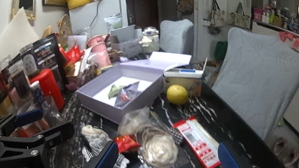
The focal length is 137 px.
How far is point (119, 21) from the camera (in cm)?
73.8
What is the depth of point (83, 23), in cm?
82.6
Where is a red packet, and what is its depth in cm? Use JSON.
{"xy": [126, 143], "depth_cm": 23.7}
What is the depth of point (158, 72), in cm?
45.4
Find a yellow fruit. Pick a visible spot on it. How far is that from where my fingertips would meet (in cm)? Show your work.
Where the fingertips would meet: at (169, 140), depth ≈ 12.9 cm
Yellow fruit: at (177, 94), depth ≈ 34.9 cm
Ahead = object depth - fingertip depth = 34.9 - 12.9 = 22.0 cm
Right of the fingertips ≈ 2.2 cm
Down from the fingertips ≈ -5.9 cm
Total distance = √(ahead² + right² + down²) = √(22.0² + 2.2² + (-5.9)²) = 22.9 cm
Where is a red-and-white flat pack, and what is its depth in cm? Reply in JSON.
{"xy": [200, 143], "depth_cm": 26.5}
